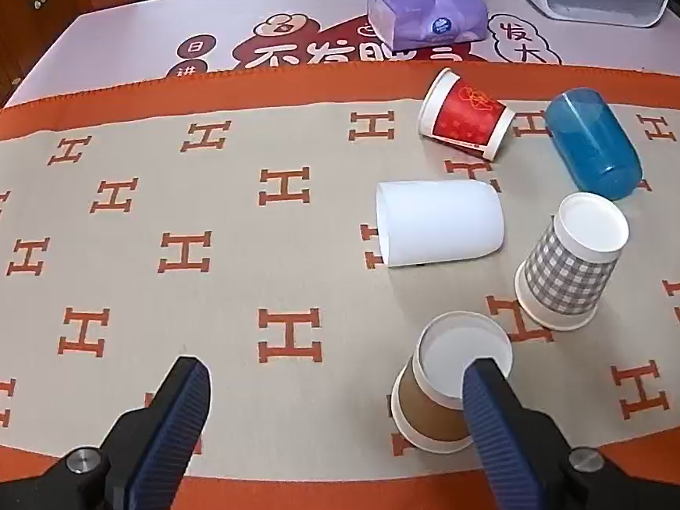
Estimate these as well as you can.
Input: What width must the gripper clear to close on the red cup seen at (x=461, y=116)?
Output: 8.0 cm.
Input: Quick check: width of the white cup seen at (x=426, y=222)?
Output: 6.1 cm.
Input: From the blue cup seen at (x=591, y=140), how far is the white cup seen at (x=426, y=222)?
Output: 19.8 cm.
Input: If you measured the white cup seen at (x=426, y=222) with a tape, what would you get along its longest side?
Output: 9.8 cm.
